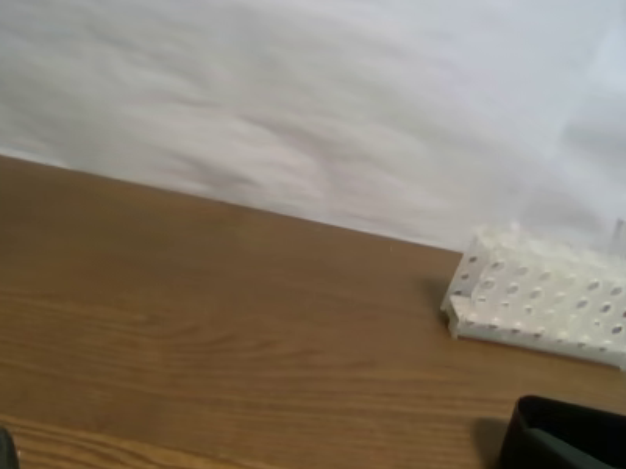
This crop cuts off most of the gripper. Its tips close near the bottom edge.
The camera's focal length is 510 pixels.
From the end effector fingertips to the rack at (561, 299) it is 44.9cm.
